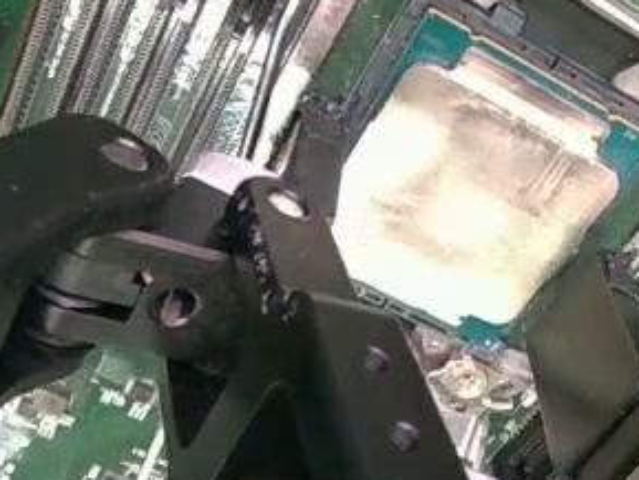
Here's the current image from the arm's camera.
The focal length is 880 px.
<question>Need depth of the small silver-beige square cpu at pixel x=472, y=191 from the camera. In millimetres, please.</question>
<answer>151mm.</answer>
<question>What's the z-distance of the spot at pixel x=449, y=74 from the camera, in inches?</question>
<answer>Depth: 5.6in.</answer>
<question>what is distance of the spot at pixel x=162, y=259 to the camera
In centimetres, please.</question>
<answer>I'd estimate 10.1cm.</answer>
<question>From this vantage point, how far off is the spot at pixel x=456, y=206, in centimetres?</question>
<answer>15.3cm or so.</answer>
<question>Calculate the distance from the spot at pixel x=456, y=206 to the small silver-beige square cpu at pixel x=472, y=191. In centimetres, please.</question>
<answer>Approximately 0.4cm.</answer>
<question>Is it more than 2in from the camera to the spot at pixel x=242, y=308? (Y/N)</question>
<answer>Y</answer>
